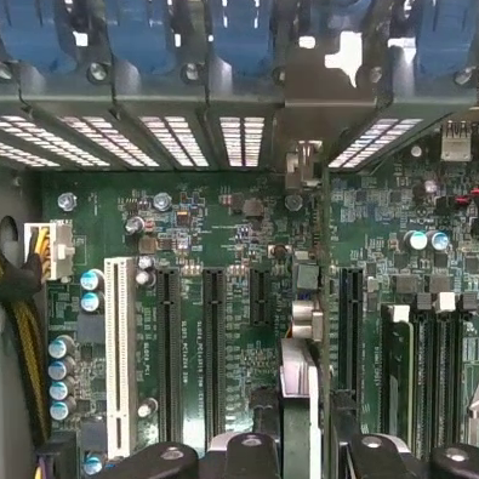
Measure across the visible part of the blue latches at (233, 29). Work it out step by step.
Actual span: about 1.1 cm
Opposite edges: (212, 29), (271, 29)
Span in pixels = 271 - 212 = 59 px
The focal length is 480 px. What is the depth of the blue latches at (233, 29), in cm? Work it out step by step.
Depth = focal length * actual span / span in pixels = 480 * 1.1 / 59 = 8.9 cm
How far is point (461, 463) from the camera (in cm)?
9.6
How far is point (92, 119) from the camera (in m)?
0.120
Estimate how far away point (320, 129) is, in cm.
13.1
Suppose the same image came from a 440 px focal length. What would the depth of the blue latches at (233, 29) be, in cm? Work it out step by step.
Depth = focal length * actual span / span in pixels = 440 * 1.1 / 59 = 8.2 cm
